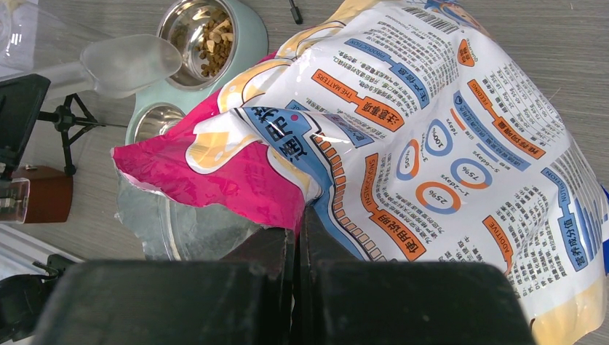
Seen from the camera, pixel (471, 255) lies at a depth of sixteen centimetres.
Pixel (292, 124) appears at a camera distance of thirteen centimetres.
The photo places pixel (476, 129) at a depth of nineteen centimetres.
For pixel (12, 164) versus pixel (486, 18), the deeper object is pixel (486, 18).
In the comparison between pixel (185, 183) and pixel (566, 255), the closer to the camera is pixel (185, 183).
